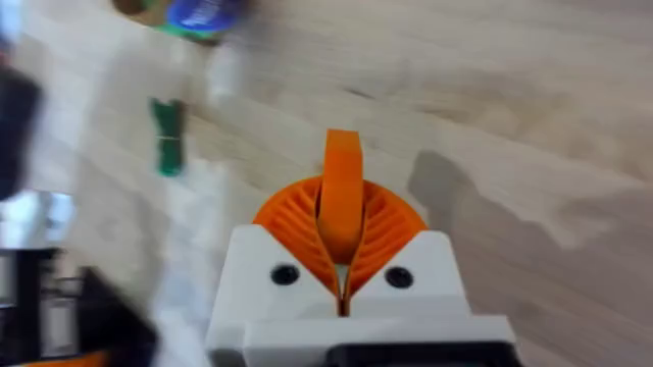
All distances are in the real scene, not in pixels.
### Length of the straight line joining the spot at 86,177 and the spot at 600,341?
67.2 cm

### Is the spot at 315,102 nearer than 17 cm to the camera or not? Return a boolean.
false

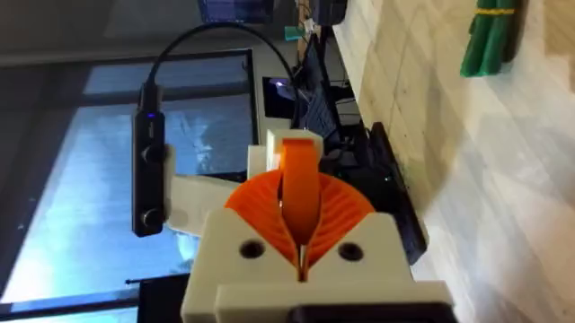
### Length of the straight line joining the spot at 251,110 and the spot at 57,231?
142.5 cm

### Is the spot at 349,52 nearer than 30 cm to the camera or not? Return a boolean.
false

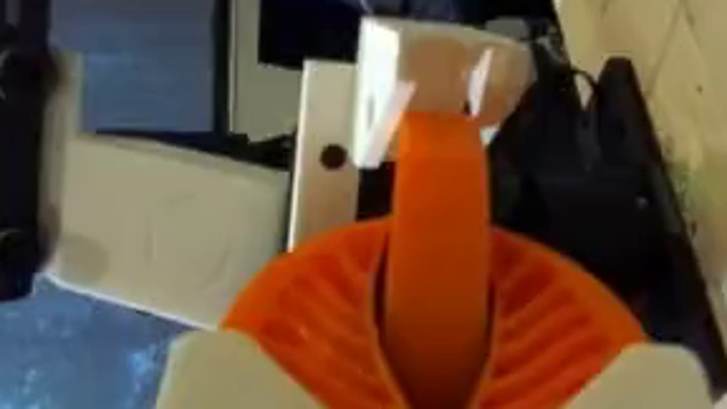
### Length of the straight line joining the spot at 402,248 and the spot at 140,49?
235.0 cm

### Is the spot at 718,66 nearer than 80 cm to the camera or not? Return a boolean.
true

